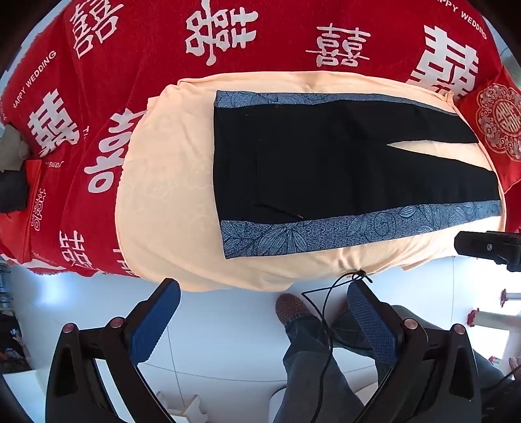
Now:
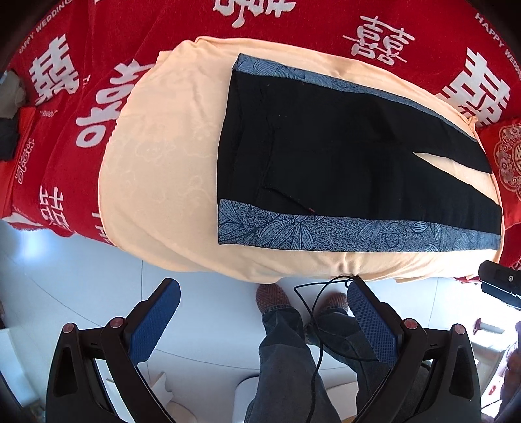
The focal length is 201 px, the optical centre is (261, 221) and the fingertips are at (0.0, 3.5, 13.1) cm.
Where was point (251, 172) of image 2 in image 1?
[242, 193]
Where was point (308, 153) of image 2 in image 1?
[289, 167]
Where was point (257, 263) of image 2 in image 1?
[263, 271]
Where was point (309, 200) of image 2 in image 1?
[297, 208]
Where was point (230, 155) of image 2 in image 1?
[223, 181]
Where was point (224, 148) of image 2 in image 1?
[218, 177]
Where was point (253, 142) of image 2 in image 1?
[239, 167]
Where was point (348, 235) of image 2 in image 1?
[337, 233]
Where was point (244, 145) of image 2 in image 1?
[232, 172]
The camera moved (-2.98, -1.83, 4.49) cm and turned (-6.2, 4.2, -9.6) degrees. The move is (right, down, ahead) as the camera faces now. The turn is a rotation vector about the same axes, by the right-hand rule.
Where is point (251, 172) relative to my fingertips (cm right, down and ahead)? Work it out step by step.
Match in image 1: (242, 193)
Lens distortion: small
With the camera's turn undone = (242, 193) rotated by (6.2, -4.2, 9.6) degrees = (233, 166)
Shift in x = 233 - 251 = -18 px
Pixels from centre = 233 - 261 = -28 px
Depth = (focal length * move right - pixels from centre * move ahead) / shift = (201 * (-2.98) - (-28) * 4.49) / (-18) = (-598.98 - (-125.72)) / (-18) = -473.26 / (-18) = 26.3 cm
Right of the camera ~ -1.3 cm
Down from the camera ~ -6.7 cm
Offset = (right, down, depth) - fingertips = (-1.3, -6.7, 26.3) - (0.0, 3.5, 13.1) = (-1.3, -10.2, 13.2) cm
Between the fingers? no
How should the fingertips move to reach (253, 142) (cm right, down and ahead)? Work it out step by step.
Match in image 1: (239, 167)
Lens distortion: small
With the camera's turn undone = (239, 167) rotated by (6.2, -4.2, 9.6) degrees = (235, 138)
Shift in x = 235 - 253 = -18 px
Pixels from centre = 235 - 261 = -26 px
Depth = (focal length * move right - pixels from centre * move ahead) / shift = (201 * (-2.98) - (-26) * 4.49) / (-18) = (-598.98 - (-116.74)) / (-18) = -482.24 / (-18) = 26.8 cm
Right of the camera ~ -1.1 cm
Down from the camera ~ -11.3 cm
Offset = (right, down, depth) - fingertips = (-1.1, -11.3, 26.8) - (0.0, 3.5, 13.1) = (-1.1, -14.8, 13.7) cm
Between the fingers? no
